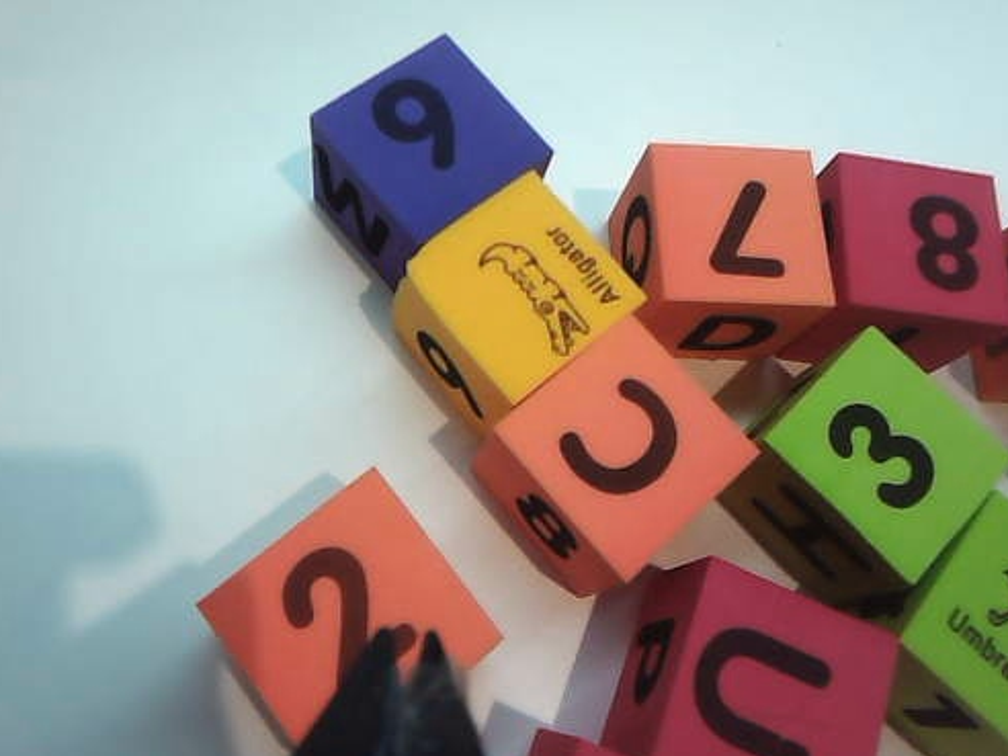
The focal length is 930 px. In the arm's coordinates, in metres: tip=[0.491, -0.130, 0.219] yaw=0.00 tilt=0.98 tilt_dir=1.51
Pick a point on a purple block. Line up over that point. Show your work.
Purple block: at (425, 140)
Spot straight below the gripper: (393, 731)
Offset right in the image ≈ -0.002 m
Offset up in the image ≈ 0.149 m
Image right, in the arm's axes = (cos(yaw), sin(yaw)) = (cos(0.00), sin(0.00)) = (1.000, 0.000)
Image up, in the arm's axes = (-sin(yaw), cos(yaw)) = (0.000, 1.000)
Move = offset right * image right + offset up * image up = -0.002 * (1.000, 0.000) + 0.149 * (0.000, 1.000) = (-0.002, 0.149) m
Goal = tip + move = (0.491, -0.130) + (-0.002, 0.149) = (0.489, 0.019) m
Length of the move = sqrt((-0.002)^2 + 0.149^2) = 0.149 m
Already lined up (within 0.02 m)? 0.149 >= 0.02, so no
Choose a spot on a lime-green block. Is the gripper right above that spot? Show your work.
Lime-green block: at (875, 435)
Spot straight below the gripper: (393, 731)
Offset right in the image ≈ 0.122 m
Offset up in the image ≈ 0.072 m
Image right, in the arm's axes = (cos(yaw), sin(yaw)) = (cos(0.00), sin(0.00)) = (1.000, 0.000)
Image up, in the arm's axes = (-sin(yaw), cos(yaw)) = (0.000, 1.000)
Move = offset right * image right + offset up * image up = 0.122 * (1.000, 0.000) + 0.072 * (0.000, 1.000) = (0.122, 0.072) m
Goal = tip + move = (0.491, -0.130) + (0.122, 0.072) = (0.613, -0.058) m
Length of the move = sqrt(0.122^2 + 0.072^2) = 0.142 m
Lined up (within 0.02 m)? 0.142 >= 0.02, so no
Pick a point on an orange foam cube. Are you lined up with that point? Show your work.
Orange foam cube: at (357, 570)
Spot straight below the gripper: (393, 731)
Offset right in the image ≈ -0.011 m
Offset up in the image ≈ 0.032 m
Image right, in the arm's axes = (cos(yaw), sin(yaw)) = (cos(0.00), sin(0.00)) = (1.000, 0.000)
Image up, in the arm's axes = (-sin(yaw), cos(yaw)) = (0.000, 1.000)
Move = offset right * image right + offset up * image up = -0.011 * (1.000, 0.000) + 0.032 * (0.000, 1.000) = (-0.011, 0.032) m
Goal = tip + move = (0.491, -0.130) + (-0.011, 0.032) = (0.480, -0.098) m
Length of the move = sqrt((-0.011)^2 + 0.032^2) = 0.034 m
Lined up (within 0.02 m)? 0.034 >= 0.02, so no
